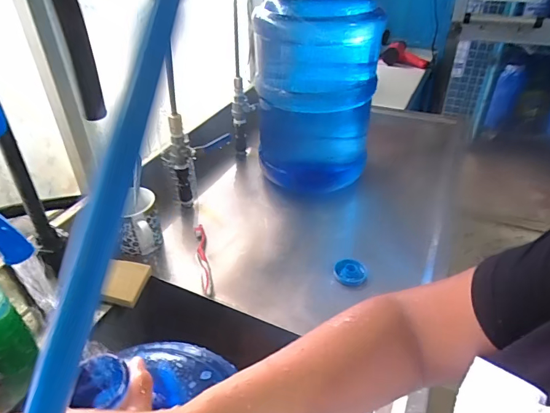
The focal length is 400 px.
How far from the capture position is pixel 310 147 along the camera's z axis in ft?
3.092

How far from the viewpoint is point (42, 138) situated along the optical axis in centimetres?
73.8

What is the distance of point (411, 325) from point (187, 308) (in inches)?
16.22

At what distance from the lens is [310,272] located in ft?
2.341

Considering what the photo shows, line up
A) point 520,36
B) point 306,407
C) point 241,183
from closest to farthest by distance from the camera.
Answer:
point 306,407, point 241,183, point 520,36

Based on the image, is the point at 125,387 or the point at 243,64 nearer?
the point at 125,387

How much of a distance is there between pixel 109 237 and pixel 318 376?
0.641 ft

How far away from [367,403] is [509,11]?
2.275m

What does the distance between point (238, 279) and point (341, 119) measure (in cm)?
49.0

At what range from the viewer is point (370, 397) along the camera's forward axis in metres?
0.327

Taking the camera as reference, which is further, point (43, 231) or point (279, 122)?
point (279, 122)

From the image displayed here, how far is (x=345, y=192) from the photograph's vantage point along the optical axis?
895mm

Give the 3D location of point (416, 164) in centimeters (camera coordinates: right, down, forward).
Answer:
(35.4, -10.4, 100.1)

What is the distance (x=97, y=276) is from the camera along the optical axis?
0.195m

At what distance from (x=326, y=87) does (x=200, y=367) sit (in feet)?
2.090

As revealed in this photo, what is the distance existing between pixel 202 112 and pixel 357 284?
3.709 feet

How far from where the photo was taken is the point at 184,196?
0.837m

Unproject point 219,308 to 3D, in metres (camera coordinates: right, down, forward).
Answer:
(-0.091, 0.165, 0.642)

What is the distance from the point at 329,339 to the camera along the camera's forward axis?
324 millimetres

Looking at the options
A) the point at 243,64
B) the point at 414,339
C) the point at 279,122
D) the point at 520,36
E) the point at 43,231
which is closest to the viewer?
the point at 414,339

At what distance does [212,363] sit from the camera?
459 millimetres

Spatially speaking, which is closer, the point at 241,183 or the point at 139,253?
the point at 139,253

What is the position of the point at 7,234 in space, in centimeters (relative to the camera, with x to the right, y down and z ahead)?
(-17.9, 1.9, 26.1)
